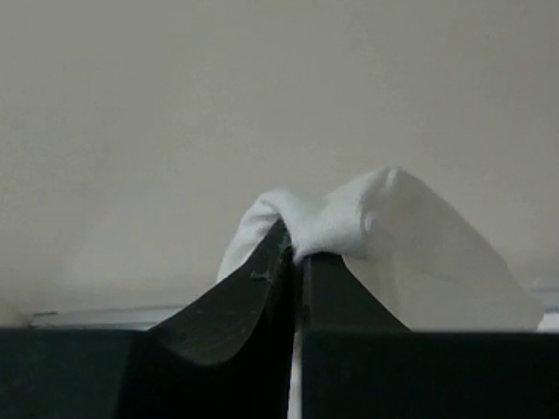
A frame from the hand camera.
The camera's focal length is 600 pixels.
Give me the range from the camera to the white cloth at <389, 233>. A rough figure will do.

14 centimeters

How much deeper does point <246, 199> sit in the image than point <40, 35>? A rough figure will do.

12 centimeters

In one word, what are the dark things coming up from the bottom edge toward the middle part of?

Gripper

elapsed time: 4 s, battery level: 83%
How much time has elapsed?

4 s

Is the separation between point <512, 125> and the camera under 30 centimeters? True or false?

false

Work out how far point <473, 246> is from the white cloth at <389, 233>. A rough figure will do.

5 centimeters

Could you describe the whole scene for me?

A dark gripper reaches in from the bottom of the view, with its tips together at a bunched white cloth. The cloth drapes down to the right, and behind it is a plain, pale grey surface in dim light.

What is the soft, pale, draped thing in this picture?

A white cloth

